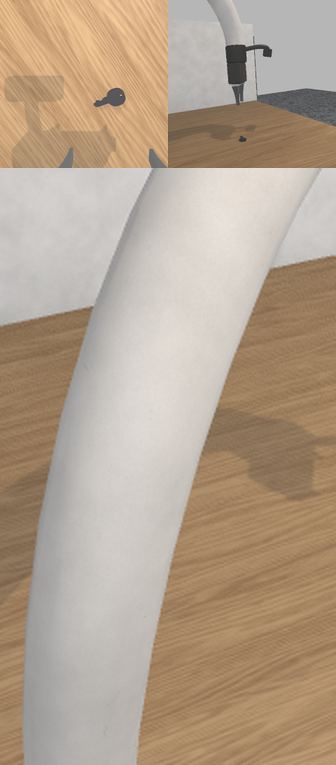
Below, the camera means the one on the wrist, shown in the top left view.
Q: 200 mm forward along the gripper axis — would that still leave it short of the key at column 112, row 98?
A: no
